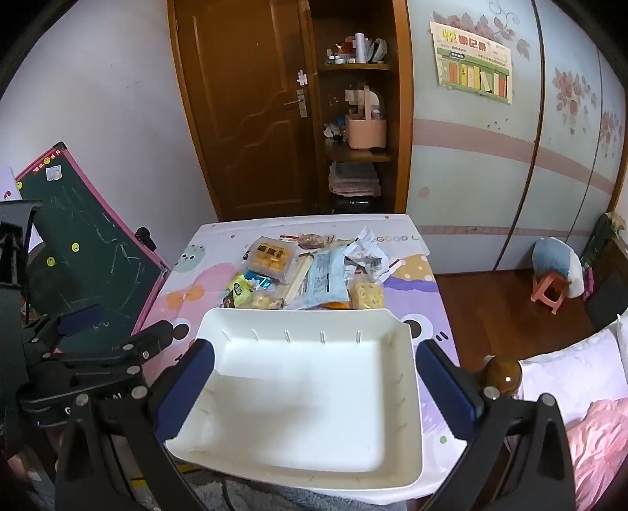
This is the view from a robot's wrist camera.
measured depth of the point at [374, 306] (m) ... 0.410
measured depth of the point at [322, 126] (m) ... 1.323
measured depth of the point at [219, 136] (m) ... 1.385
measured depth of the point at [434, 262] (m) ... 1.275
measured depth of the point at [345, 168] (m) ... 1.347
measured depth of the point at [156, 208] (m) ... 1.096
